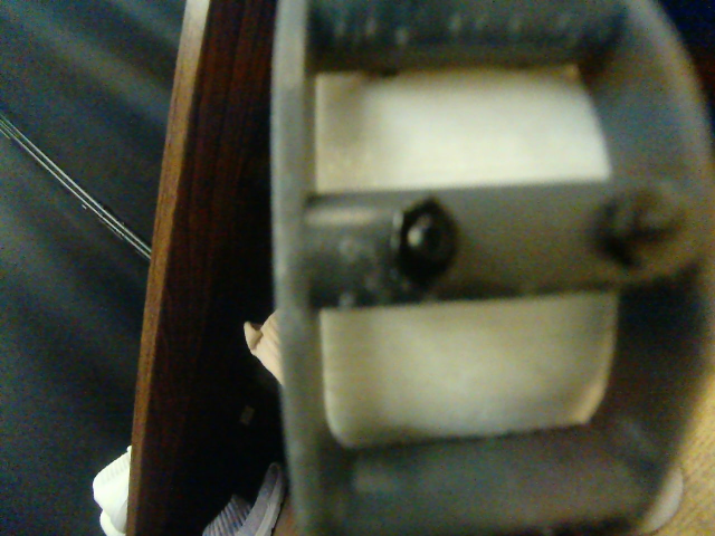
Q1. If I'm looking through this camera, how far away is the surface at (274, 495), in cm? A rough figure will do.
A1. roughly 26 cm

